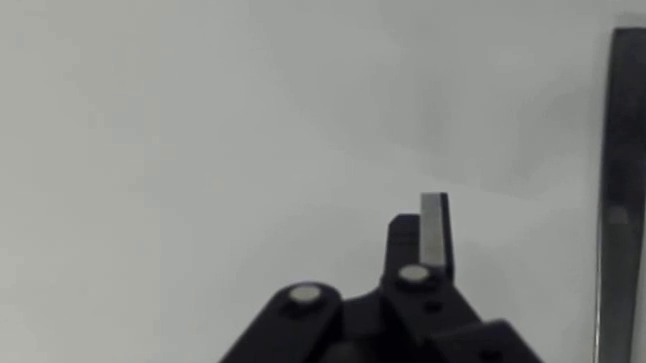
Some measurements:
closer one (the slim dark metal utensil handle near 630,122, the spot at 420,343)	the spot at 420,343
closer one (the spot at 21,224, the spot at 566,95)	the spot at 566,95
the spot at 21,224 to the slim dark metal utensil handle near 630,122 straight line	17.3 cm
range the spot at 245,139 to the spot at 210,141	1.0 cm
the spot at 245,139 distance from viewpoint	19.1 cm
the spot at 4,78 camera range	20.2 cm
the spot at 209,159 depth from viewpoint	19.5 cm
